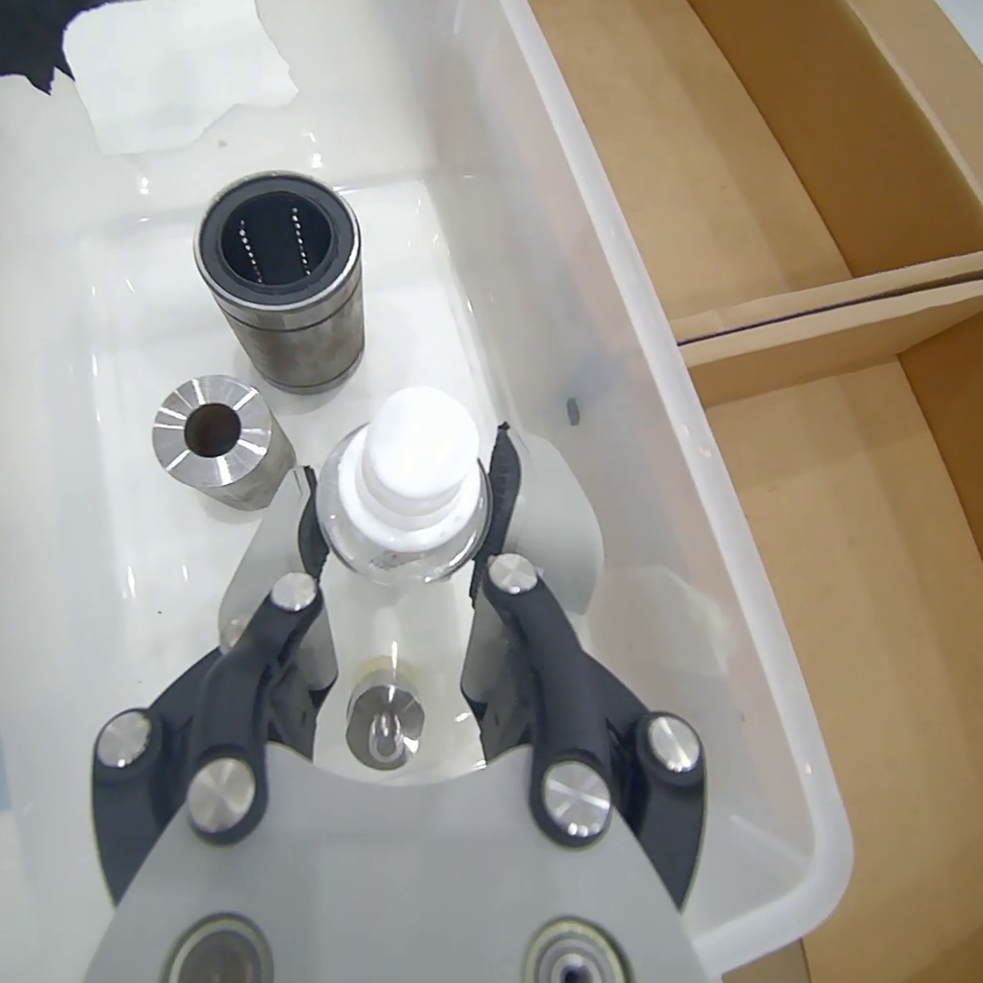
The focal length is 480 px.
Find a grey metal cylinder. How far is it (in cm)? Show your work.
Location: (280, 243)
Edge pixels: (209, 286), (360, 279)
Size in the image = √((360 - 209)² + (286 - 279)²) = 151 px
Real size ≈ 4.5 cm
Depth = focal length · real size / size in the image = 480 · 4.5 / 151 = 14.3 cm
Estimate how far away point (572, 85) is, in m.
0.256
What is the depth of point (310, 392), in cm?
20.2
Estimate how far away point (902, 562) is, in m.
0.209
